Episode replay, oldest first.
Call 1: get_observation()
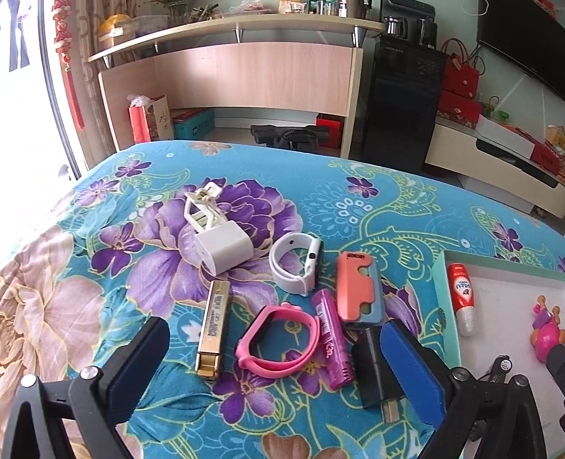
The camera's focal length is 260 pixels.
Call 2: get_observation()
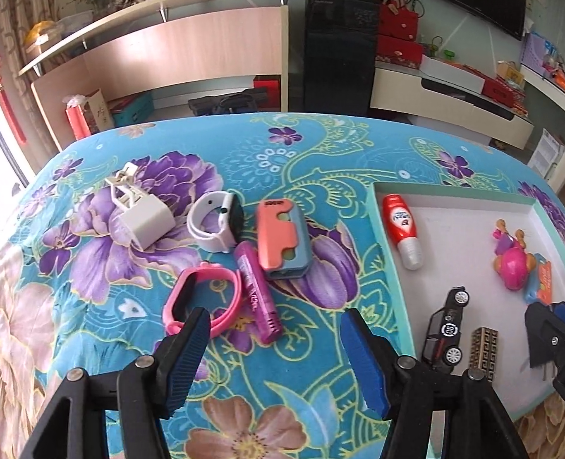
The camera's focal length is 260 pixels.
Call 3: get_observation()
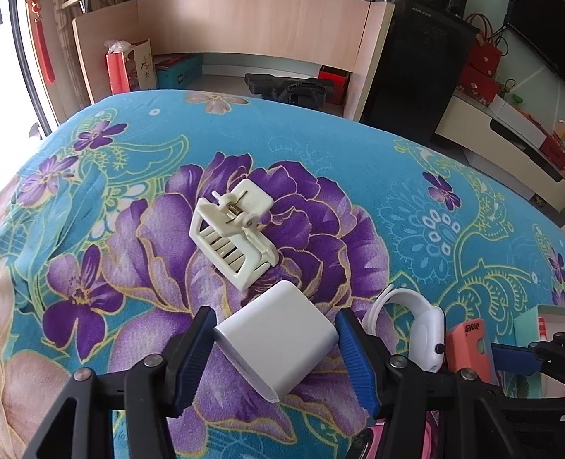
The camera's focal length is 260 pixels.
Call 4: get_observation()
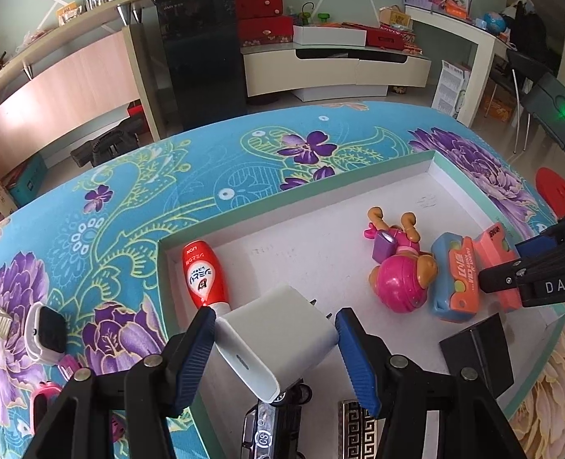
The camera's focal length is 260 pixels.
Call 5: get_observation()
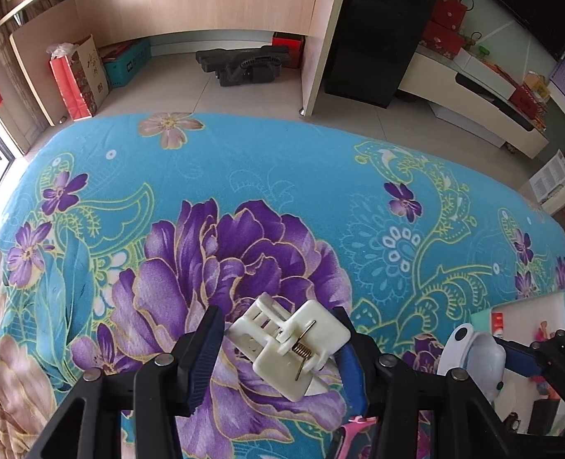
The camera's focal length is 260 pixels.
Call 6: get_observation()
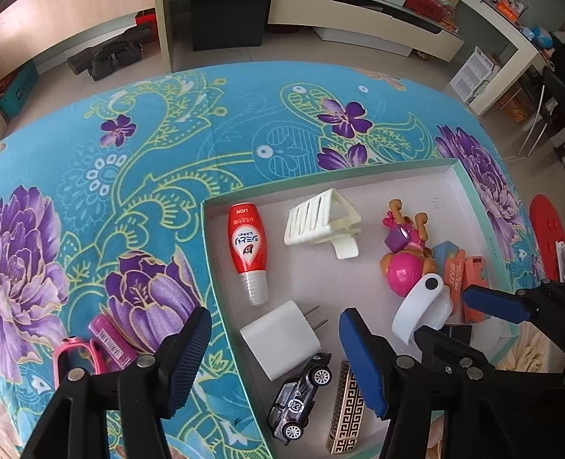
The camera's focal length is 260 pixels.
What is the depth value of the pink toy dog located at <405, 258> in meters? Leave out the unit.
0.181
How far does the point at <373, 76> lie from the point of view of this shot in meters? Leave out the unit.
0.304
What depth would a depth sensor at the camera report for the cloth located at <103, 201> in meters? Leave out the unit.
0.186
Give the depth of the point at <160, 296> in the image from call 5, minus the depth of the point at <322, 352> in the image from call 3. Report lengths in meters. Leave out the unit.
0.075
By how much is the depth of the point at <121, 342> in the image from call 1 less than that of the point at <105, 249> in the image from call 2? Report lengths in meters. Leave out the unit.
0.044
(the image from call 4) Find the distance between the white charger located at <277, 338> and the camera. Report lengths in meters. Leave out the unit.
0.095
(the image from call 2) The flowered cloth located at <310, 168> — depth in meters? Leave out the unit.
0.276
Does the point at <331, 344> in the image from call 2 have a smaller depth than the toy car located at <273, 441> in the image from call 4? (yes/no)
No.
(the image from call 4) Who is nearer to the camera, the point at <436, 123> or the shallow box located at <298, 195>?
shallow box located at <298, 195>
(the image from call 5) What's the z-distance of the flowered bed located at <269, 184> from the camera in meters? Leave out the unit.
0.231
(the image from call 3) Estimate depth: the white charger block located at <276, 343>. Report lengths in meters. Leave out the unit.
0.095
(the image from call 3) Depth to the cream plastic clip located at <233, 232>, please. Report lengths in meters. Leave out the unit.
0.117
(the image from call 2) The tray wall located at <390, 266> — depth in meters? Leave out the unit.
0.173
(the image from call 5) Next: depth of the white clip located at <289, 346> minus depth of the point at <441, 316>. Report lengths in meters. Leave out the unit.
-0.114
